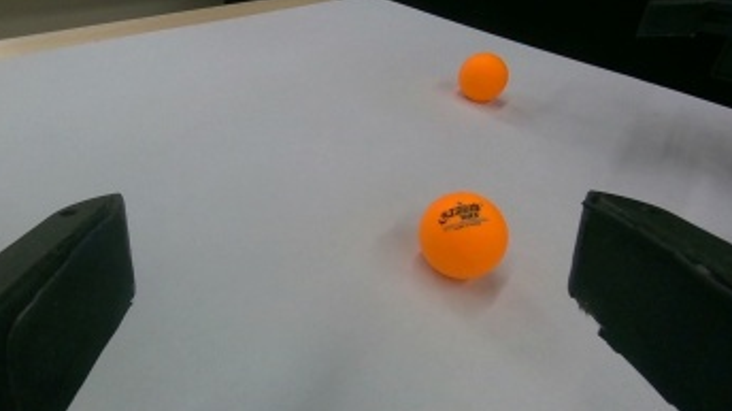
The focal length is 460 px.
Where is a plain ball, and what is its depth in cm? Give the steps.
Pixel: (484, 77)
Edges: (471, 101), (495, 53)
Size in the image = √((495 − 471)² + (101 − 53)²) = 54 px
Real size ≈ 4.2 cm
Distance from the camera = focal length × real size ÷ size in the image = 460 × 4.2 ÷ 54 = 35.8 cm
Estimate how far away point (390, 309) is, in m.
0.203
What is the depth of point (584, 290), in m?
0.081
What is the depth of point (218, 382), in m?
0.167
